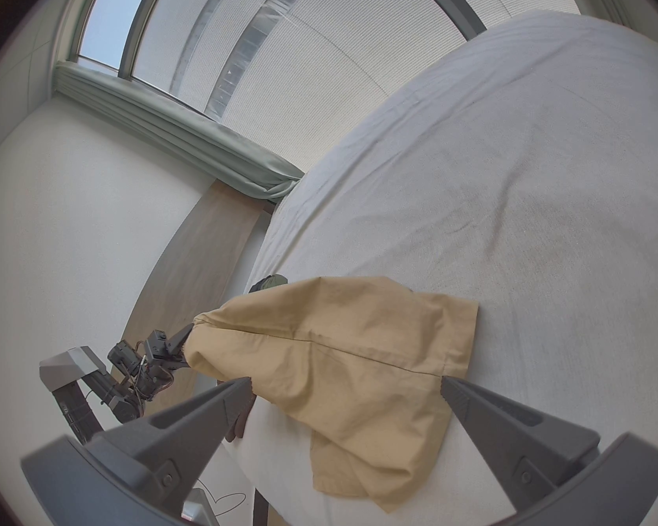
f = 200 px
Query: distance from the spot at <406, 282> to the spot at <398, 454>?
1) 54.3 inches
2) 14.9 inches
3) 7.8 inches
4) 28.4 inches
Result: 3) 7.8 inches
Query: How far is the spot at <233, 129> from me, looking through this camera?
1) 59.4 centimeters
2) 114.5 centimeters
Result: 2) 114.5 centimeters
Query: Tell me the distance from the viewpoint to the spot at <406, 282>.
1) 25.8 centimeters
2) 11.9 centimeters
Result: 1) 25.8 centimeters
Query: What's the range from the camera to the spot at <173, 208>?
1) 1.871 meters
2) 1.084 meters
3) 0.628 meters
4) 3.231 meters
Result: 2) 1.084 meters
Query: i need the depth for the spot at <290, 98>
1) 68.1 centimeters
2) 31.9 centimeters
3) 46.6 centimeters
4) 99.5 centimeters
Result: 4) 99.5 centimeters
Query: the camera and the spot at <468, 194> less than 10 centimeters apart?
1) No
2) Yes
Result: 1) No
